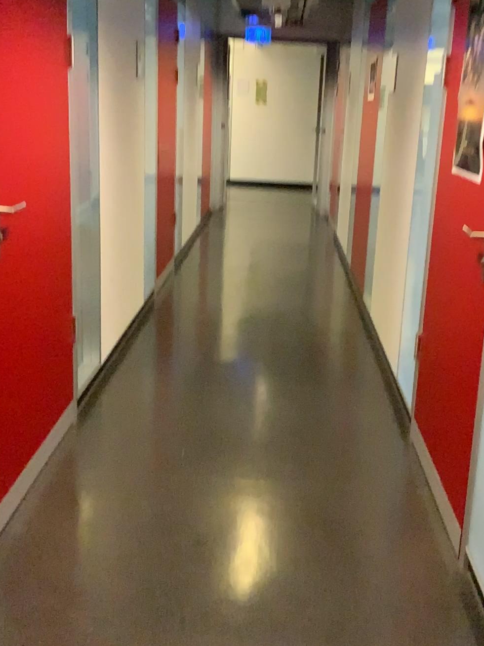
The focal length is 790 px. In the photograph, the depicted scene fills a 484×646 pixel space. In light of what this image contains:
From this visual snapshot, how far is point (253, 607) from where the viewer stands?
2329 mm

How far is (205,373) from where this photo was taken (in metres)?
4.26

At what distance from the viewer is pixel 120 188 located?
412 centimetres

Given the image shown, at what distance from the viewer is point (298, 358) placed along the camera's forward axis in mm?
4537

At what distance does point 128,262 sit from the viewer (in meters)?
4.41

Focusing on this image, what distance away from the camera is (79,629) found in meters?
2.21

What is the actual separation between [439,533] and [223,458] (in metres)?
0.95

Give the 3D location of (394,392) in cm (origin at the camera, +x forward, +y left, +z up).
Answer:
(395, -77, -35)

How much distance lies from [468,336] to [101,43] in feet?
7.29

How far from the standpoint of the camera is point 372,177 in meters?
4.74

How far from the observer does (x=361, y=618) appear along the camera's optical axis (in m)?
2.29

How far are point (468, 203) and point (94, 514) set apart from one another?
172 cm

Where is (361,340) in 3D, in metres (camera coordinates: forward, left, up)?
(4.73, -0.72, -0.10)

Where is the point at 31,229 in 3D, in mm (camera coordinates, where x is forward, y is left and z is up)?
(2750, 728, 326)

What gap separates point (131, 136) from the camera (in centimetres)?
426

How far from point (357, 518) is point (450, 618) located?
22.9 inches

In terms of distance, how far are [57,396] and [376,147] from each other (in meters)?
2.52
